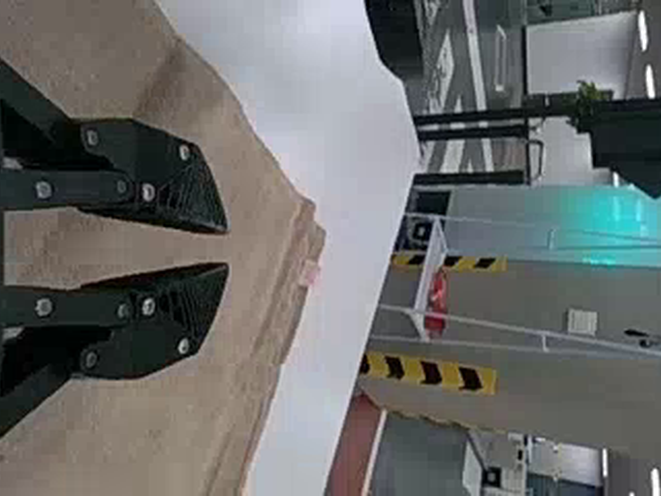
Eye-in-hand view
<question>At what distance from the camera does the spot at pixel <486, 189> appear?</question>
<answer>approximately 2.69 metres</answer>
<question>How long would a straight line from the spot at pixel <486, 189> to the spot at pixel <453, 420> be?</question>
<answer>approximately 1.41 metres</answer>
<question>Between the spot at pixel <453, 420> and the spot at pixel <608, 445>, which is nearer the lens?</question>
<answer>the spot at pixel <608, 445></answer>
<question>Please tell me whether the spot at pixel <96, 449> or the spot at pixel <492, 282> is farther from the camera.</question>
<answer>the spot at pixel <492, 282></answer>
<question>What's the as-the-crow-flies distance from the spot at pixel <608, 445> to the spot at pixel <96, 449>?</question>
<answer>approximately 2.68 metres</answer>
